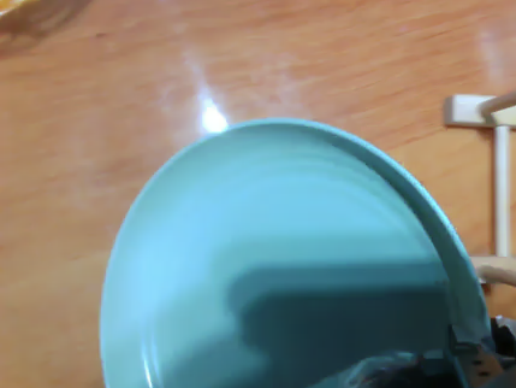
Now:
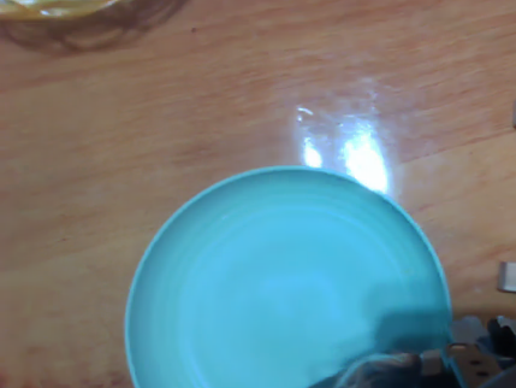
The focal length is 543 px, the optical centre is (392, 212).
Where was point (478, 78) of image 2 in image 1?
[408, 79]
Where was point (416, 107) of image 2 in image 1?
[350, 111]
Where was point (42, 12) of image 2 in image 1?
out of view
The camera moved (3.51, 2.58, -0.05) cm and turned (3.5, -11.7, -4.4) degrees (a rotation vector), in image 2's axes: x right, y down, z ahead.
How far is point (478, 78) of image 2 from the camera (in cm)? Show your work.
Match in image 1: (408, 79)
Lens distortion: small
With the camera's turn undone = (408, 79) rotated by (-3.5, 11.7, 4.4) degrees = (529, 116)
Shift in x = 529 - 478 = 51 px
Pixels from centre = 529 - 392 = 137 px
Depth = (focal length * move right - pixels from centre * move ahead) / shift = (543 * 3.51 - 137 * (-0.05)) / 51 = (1905.93 - (-6.85)) / 51 = 1912.78 / 51 = 37.5 cm
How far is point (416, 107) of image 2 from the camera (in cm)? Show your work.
Match in image 1: (350, 111)
Lens distortion: small
With the camera's turn undone = (350, 111) rotated by (-3.5, 11.7, 4.4) degrees = (468, 146)
Shift in x = 468 - 416 = 52 px
Pixels from centre = 468 - 392 = 76 px
Depth = (focal length * move right - pixels from centre * move ahead) / shift = (543 * 3.51 - 76 * (-0.05)) / 52 = (1905.93 - (-3.8)) / 52 = 1909.73 / 52 = 36.7 cm
